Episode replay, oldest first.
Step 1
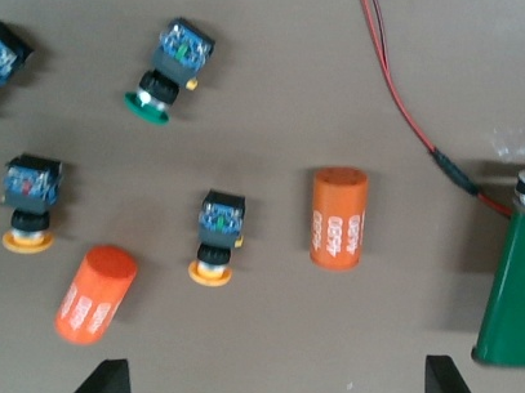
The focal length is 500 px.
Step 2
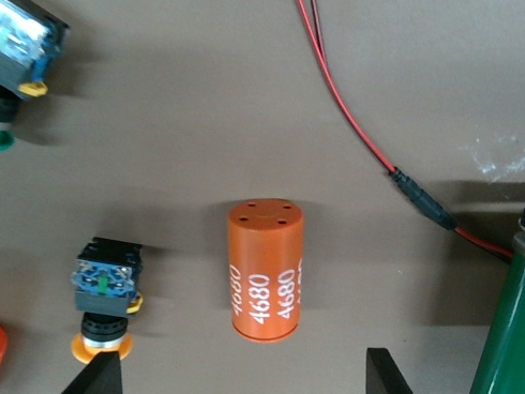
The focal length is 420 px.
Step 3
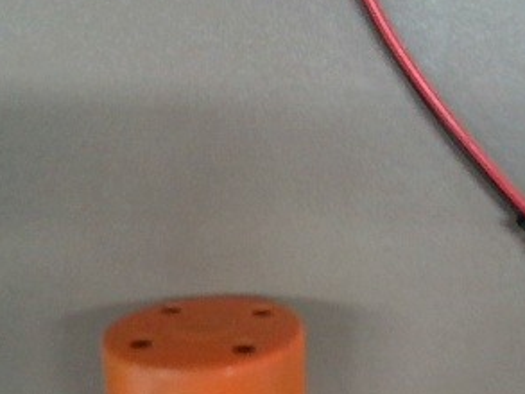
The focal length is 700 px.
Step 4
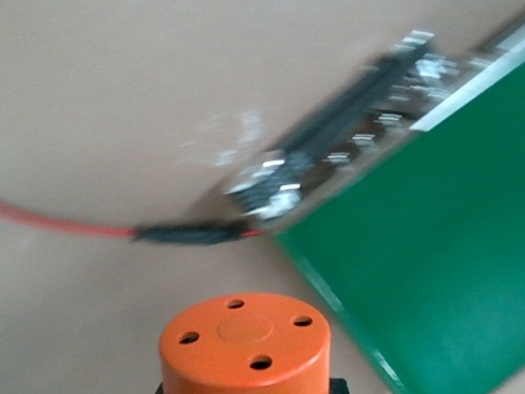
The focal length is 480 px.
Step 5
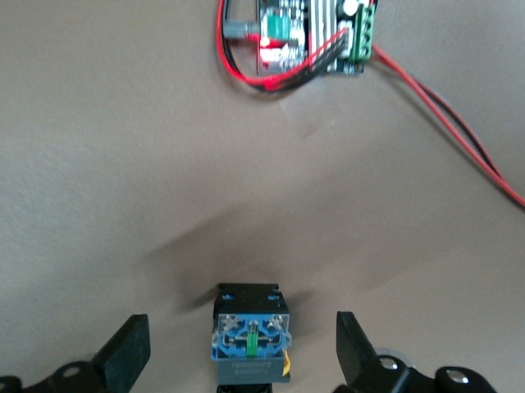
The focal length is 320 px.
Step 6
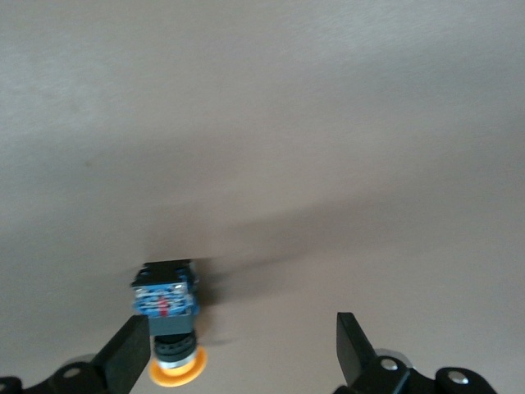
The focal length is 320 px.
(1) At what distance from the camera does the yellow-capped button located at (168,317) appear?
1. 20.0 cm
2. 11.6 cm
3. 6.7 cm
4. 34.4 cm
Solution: 1
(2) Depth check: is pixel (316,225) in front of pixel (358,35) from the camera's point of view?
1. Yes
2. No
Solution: 2
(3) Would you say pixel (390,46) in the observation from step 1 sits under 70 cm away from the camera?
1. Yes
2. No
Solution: 1
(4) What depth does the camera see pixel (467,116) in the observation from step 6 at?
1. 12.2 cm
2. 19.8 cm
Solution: 2
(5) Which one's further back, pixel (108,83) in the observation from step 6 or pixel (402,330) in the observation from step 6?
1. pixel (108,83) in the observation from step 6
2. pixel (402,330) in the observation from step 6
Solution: 2
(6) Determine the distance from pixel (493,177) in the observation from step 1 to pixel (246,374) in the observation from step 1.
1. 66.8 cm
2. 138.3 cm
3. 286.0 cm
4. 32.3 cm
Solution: 4
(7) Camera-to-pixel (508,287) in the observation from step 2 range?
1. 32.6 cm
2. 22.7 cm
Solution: 2
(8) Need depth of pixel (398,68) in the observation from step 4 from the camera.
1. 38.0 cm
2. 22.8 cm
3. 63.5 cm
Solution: 2
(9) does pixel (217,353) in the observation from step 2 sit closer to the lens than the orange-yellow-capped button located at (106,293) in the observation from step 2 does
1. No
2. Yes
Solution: 1
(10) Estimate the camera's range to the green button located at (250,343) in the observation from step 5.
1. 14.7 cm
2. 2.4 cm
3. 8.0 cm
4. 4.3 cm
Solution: 1
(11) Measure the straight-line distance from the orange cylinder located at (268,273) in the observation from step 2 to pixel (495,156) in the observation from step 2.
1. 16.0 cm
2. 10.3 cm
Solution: 1
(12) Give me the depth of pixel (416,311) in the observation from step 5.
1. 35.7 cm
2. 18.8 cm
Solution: 2
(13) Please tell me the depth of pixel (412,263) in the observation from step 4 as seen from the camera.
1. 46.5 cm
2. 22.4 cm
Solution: 2
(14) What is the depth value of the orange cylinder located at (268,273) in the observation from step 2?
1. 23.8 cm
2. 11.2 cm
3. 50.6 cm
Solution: 1
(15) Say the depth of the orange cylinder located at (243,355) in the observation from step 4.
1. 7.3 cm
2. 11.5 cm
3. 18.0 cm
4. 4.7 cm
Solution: 2
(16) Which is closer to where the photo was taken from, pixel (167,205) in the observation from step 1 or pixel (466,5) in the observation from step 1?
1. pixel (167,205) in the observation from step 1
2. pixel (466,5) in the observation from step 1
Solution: 2
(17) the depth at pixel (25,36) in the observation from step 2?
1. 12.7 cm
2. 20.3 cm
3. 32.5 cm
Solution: 2
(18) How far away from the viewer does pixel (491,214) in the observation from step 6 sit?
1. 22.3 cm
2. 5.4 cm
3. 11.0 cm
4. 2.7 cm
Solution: 1
